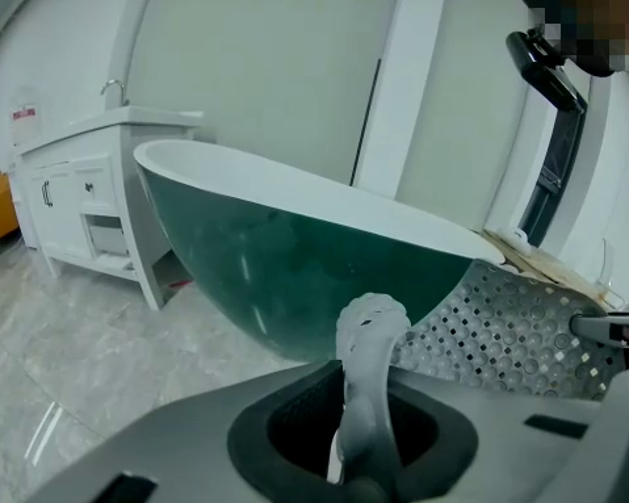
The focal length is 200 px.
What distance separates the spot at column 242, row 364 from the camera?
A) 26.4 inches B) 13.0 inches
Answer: B)
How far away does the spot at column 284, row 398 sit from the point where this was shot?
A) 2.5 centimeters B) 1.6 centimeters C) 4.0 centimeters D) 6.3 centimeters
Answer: D)
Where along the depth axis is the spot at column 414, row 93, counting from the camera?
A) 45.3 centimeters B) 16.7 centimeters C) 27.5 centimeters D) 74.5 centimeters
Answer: D)
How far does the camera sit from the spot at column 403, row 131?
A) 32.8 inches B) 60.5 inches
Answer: A)
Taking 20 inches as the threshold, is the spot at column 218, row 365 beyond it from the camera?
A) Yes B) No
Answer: B)
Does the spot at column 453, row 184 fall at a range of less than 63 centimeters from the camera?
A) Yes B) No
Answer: B)
